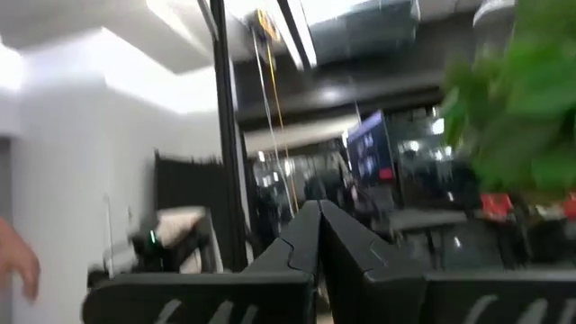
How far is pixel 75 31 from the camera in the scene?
2.717m

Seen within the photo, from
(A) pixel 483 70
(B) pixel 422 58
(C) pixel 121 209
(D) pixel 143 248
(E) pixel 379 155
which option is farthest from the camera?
(B) pixel 422 58

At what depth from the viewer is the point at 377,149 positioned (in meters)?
1.407

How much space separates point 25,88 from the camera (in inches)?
109.22

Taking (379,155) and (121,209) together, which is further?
(121,209)

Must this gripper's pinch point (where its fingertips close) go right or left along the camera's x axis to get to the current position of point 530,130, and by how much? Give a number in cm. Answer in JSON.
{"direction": "right", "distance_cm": 11.4}

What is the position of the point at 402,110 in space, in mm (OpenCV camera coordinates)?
(1294, -629, 3496)

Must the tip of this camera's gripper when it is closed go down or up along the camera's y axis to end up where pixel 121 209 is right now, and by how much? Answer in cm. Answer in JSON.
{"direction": "down", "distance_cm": 40.9}

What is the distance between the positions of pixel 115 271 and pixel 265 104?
3109 millimetres

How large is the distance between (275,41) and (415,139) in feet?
6.862

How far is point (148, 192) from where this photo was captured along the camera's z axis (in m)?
2.967

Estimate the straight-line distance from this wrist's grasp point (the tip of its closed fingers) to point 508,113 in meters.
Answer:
0.125

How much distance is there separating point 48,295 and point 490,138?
365.2 centimetres

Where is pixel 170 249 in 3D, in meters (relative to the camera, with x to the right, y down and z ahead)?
(-0.354, 0.248, 0.832)

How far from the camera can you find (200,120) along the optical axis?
364.3 cm

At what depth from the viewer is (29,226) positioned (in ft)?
8.835

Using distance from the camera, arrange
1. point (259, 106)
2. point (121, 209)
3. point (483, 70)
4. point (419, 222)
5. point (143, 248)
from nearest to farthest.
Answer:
point (483, 70) → point (143, 248) → point (419, 222) → point (121, 209) → point (259, 106)

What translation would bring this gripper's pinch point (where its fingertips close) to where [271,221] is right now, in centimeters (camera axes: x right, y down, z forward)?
(-30.4, 72.9, 359.8)

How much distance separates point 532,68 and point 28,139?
3.698 metres

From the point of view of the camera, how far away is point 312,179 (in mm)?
3635

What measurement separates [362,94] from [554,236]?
86.03 inches

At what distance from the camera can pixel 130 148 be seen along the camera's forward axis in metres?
2.841

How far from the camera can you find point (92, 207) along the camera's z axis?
102.44 inches

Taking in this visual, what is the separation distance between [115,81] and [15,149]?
3.728 ft

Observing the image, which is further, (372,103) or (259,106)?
(259,106)

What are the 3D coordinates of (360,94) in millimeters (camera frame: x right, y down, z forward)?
(756, -779, 3360)

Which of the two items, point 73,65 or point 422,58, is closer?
point 73,65
